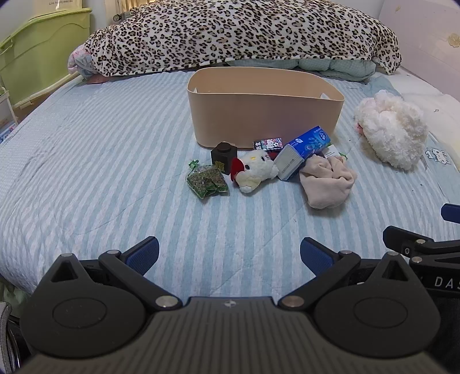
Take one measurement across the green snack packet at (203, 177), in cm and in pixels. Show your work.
Actual size ~ 5.2 cm
Edge pixels: (187, 182), (221, 173)
Size in pixels = sqrt((221 - 187)**2 + (182 - 173)**2) = 35 px
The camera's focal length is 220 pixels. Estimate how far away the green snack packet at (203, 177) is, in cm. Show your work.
Distance = focal length * actual size / size in pixels = 220 * 5.2 / 35 = 32.7 cm
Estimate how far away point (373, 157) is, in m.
0.39
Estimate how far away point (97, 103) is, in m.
0.58
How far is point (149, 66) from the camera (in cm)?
73.2
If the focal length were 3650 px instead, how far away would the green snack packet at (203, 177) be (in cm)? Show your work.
Distance = focal length * actual size / size in pixels = 3650 * 5.2 / 35 = 542.3 cm
